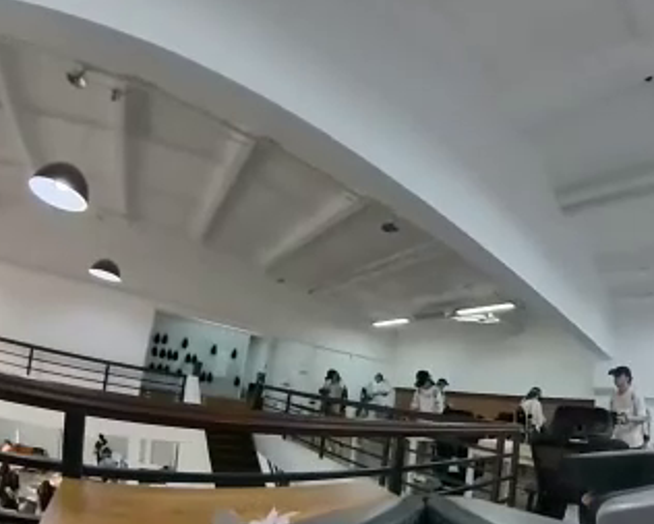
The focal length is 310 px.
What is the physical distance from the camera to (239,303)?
21.235 ft

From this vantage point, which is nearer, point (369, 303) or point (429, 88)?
point (429, 88)

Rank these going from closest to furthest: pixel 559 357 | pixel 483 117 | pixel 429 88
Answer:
1. pixel 429 88
2. pixel 483 117
3. pixel 559 357

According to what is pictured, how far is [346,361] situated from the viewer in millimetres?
5782

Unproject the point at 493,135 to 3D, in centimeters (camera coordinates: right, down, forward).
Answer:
(127.4, -110.4, 233.4)

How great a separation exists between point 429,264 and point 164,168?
167.81 inches

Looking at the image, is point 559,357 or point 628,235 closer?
point 628,235

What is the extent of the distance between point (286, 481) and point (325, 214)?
409.9cm

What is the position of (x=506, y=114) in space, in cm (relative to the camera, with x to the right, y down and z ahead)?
(149.9, -142.6, 252.3)

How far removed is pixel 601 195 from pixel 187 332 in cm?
698.5

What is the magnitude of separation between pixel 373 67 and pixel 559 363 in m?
5.213

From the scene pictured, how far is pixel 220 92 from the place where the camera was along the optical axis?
128.5cm

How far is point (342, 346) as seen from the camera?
6.022 meters

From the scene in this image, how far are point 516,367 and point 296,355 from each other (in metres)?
4.125

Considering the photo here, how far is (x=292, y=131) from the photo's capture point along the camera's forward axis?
1.417 metres

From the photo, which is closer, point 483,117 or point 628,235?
point 483,117

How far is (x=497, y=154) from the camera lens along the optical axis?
232.7 centimetres

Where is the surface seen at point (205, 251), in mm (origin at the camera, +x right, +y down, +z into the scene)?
(-2377, -253, 6451)

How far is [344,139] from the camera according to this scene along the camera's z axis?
4.743 feet

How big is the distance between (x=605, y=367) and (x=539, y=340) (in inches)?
51.38

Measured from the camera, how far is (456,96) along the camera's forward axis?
2148mm

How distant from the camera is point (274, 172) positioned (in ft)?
14.314

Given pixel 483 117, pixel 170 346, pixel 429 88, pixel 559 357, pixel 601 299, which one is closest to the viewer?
pixel 429 88
